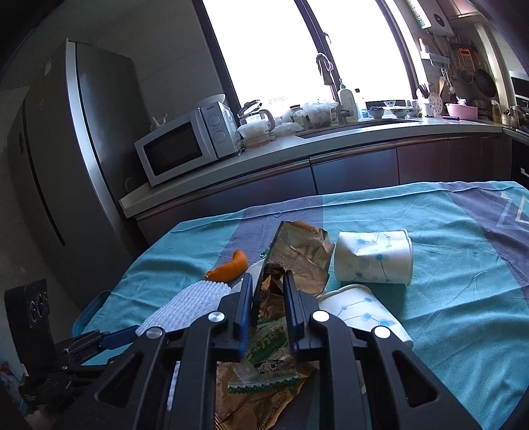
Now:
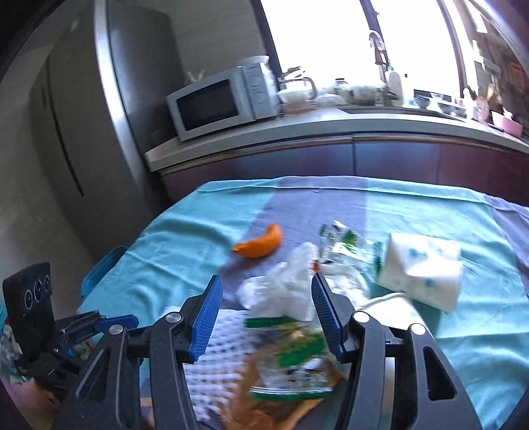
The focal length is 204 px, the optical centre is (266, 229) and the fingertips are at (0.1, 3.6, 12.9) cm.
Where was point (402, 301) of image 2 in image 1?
[358, 292]
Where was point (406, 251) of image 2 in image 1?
[353, 241]
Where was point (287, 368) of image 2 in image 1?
[256, 363]
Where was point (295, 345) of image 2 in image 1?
[261, 343]
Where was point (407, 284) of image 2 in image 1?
[361, 273]
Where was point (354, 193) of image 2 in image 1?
[311, 211]
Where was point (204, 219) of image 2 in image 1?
[179, 256]
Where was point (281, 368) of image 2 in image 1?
[252, 364]
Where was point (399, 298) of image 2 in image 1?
[354, 289]
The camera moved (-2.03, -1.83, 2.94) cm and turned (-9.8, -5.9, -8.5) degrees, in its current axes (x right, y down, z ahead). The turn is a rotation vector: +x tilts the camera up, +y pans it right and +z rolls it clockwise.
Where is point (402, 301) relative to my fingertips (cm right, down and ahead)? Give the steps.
Match in image 1: (358, 292)
Lens distortion: too large to triangulate
Depth: about 12.6 cm
Right of the camera: about 10.8 cm
Down from the camera: about 5.7 cm
From the fingertips = (right, down, depth) - fingertips = (10.8, 5.7, 12.6) - (0.1, 3.6, 12.9) = (10.7, 2.1, -0.3) cm
Between the fingers? no
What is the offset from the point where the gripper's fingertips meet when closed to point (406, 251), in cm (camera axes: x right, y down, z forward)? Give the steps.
Match in image 1: (353, 241)
Lens distortion: too large to triangulate
Depth: about 14.7 cm
Right of the camera: about 12.3 cm
Down from the camera: about 1.9 cm
From the fingertips = (right, down, depth) - fingertips = (12.3, 1.9, 14.7) - (0.1, 3.6, 12.9) = (12.2, -1.7, 1.8) cm
Between the fingers? no
